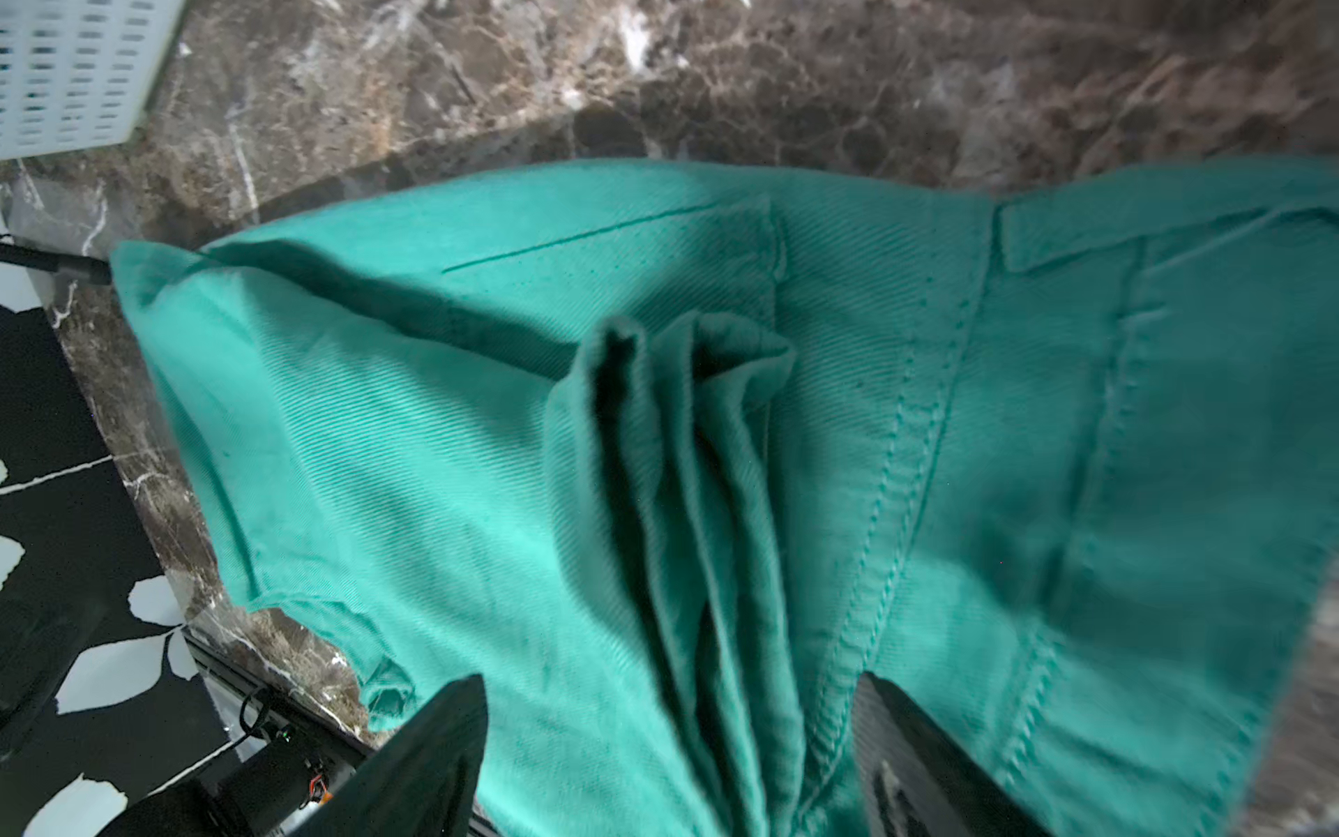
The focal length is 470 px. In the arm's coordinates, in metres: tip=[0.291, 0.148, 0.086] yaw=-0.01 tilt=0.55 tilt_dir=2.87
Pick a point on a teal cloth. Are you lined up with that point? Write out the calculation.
Teal cloth: pixel (895, 373)
Spot straight below the gripper: (751, 566)
Gap right in the picture ≈ 0.028 m
Gap up in the picture ≈ 0.054 m
Picture right, in the arm's axes = (cos(yaw), sin(yaw)) = (cos(-0.01), sin(-0.01)) = (1.000, -0.010)
Picture up, in the arm's axes = (-sin(yaw), cos(yaw)) = (0.010, 1.000)
Move = gap right × picture right + gap up × picture up = 0.028 × (1.000, -0.010) + 0.054 × (0.010, 1.000) = (0.029, 0.054) m
New position = tip + move = (0.291, 0.148) + (0.029, 0.054) = (0.320, 0.202) m
Distance to move = √(0.029² + 0.054²) = 0.061 m
Lined up (within 0.02 m)? 0.061 ≥ 0.02, so no
